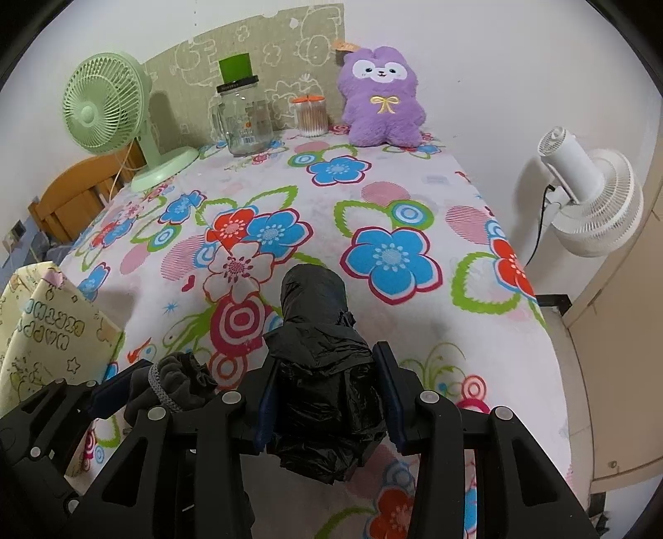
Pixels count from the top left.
The distance between the camera and the pouch at pixel <182, 373> comes out to 10.4 centimeters.
Relative to the camera, the spot at pixel <422, 419> sits at a depth of 6.9 centimeters.
The pouch at pixel <182, 373> lies at a distance from the spot at pixel <487, 338> of about 18.5 centimeters.
Measured from the camera, the farther of the spot at pixel <459, 208> and the spot at pixel <457, 366> is the spot at pixel <459, 208>.
The spot at pixel <174, 235> is at a depth of 25.9 centimeters.
When the spot at pixel <169, 363> and the spot at pixel <487, 338> are compared by distance to the camera, the closer is the spot at pixel <169, 363>.
Going straight from the spot at pixel <422, 419> to the spot at pixel <459, 208> covers 24.0 centimeters.
